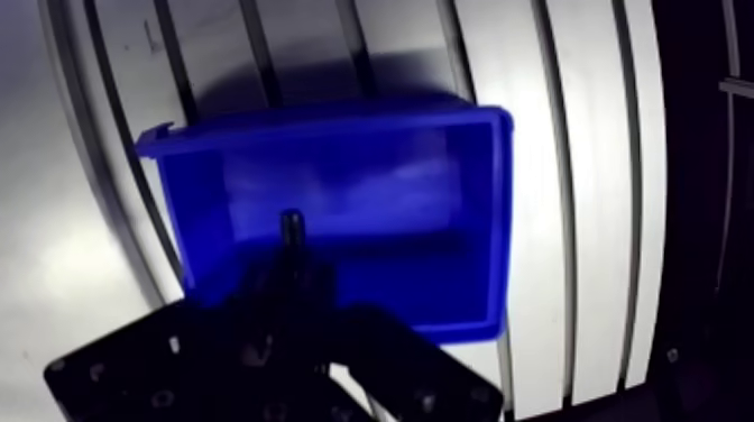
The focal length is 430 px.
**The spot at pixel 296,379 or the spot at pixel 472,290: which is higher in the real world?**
spot at pixel 296,379

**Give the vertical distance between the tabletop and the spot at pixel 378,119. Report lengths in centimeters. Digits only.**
7.4

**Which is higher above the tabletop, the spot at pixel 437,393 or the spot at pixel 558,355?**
spot at pixel 437,393

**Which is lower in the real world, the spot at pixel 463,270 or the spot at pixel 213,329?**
spot at pixel 463,270

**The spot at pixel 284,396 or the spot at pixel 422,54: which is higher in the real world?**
spot at pixel 284,396

